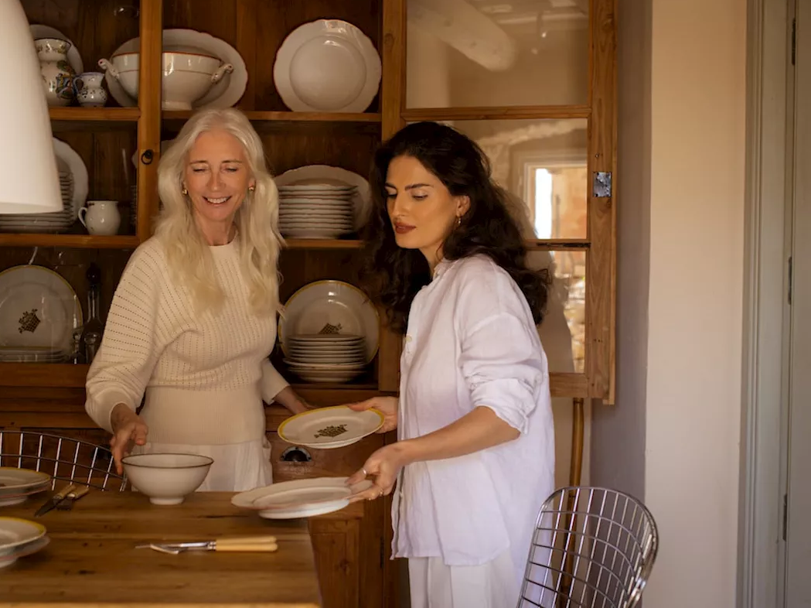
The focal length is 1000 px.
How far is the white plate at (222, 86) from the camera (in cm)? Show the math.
Edges: (164, 51), (237, 51)
True size across the line of sight ≈ 22.2 cm
Apparent size = 237 - 164 = 73 px
Depth = focal length * true size / apparent size = 1000 * 22.2 / 73 = 304.1 cm
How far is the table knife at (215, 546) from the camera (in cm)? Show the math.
Edges: (135, 547), (277, 543)
True size across the line of sight ≈ 21.7 cm
Apparent size = sqrt((277 - 135)^2 + (547 - 543)^2) = 142 px
Depth = focal length * true size / apparent size = 1000 * 21.7 / 142 = 152.8 cm
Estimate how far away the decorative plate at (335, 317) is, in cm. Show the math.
Edges: (278, 323), (379, 323)
True size across the line of sight ≈ 30.0 cm
Apparent size = 379 - 278 = 101 px
Depth = focal length * true size / apparent size = 1000 * 30.0 / 101 = 297.0 cm
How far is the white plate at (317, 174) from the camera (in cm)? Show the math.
Edges: (276, 176), (363, 225)
True size across the line of sight ≈ 30.1 cm
Apparent size = sqrt((363 - 276)^2 + (225 - 176)^2) = 100 px
Depth = focal length * true size / apparent size = 1000 * 30.1 / 100 = 301.0 cm
